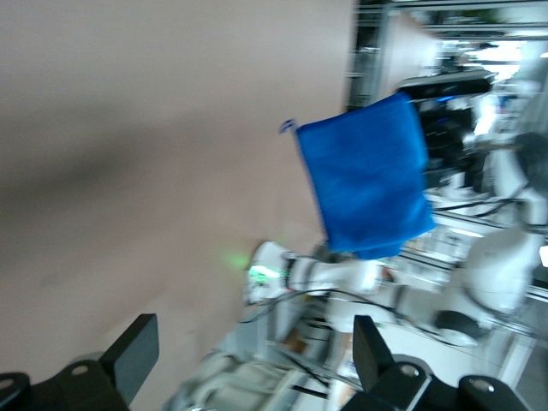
Operator: Width across the towel at (x=367, y=175), please. In cm, please. Roughly is fine.
Robot: approx. 9 cm
